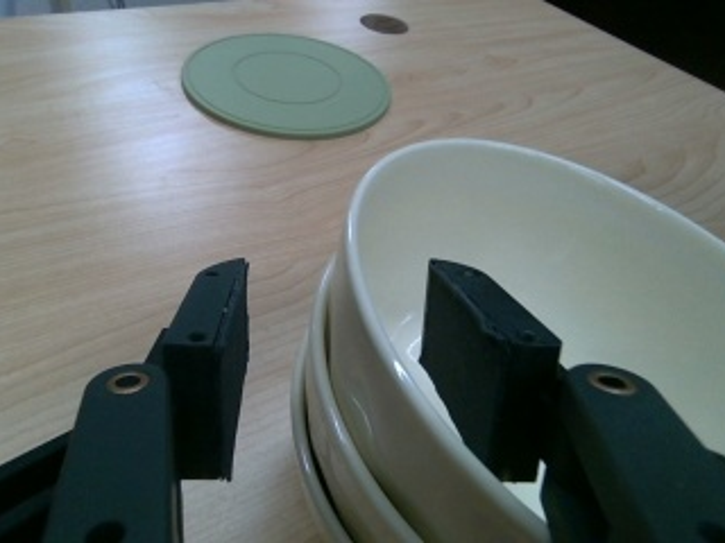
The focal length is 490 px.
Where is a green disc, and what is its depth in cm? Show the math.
Location: (279, 84)
Edge pixels: (184, 85), (388, 85)
Size in the image = 388 − 184 = 204 px
Physical size ≈ 15.7 cm
Distance = focal length × physical size / size in the image = 490 × 15.7 / 204 = 37.7 cm
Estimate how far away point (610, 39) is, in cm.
52.6
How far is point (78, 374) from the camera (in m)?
0.20
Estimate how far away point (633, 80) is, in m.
0.46
